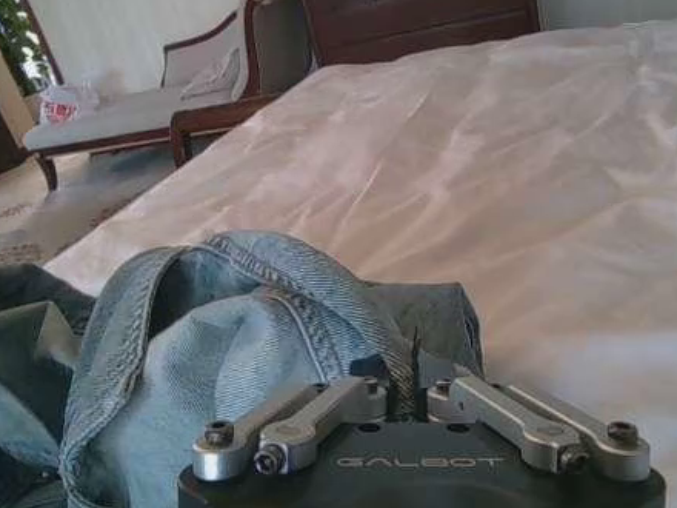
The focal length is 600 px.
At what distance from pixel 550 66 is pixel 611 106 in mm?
304

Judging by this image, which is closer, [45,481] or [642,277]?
[45,481]

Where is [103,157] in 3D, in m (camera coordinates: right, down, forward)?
(-1.647, -0.683, 4.298)

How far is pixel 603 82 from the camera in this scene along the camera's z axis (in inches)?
39.19

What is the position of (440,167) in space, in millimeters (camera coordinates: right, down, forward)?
(137, -116, 790)

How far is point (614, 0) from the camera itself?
9.815 feet

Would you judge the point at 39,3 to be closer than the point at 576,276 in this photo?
No

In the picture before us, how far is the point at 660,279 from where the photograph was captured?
48.6 cm

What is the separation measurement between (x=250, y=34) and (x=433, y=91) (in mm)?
2045

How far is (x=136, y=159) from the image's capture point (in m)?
4.006

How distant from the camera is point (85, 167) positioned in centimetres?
419.6

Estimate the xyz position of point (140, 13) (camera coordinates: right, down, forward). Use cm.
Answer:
(-126.3, -154.8, 385.5)

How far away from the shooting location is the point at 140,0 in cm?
381.2

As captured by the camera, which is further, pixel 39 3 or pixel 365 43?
pixel 39 3

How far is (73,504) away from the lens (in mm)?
315

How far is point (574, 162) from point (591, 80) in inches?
16.04

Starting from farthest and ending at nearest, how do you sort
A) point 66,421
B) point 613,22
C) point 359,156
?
point 613,22 > point 359,156 > point 66,421

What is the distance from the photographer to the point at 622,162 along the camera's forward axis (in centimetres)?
68.2

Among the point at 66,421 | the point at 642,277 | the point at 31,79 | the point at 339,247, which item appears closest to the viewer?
the point at 66,421

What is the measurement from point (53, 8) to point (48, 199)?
1361 millimetres

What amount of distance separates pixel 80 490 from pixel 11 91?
215.34 inches

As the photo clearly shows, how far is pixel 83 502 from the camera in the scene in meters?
0.315

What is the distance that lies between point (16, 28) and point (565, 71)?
539.6 centimetres
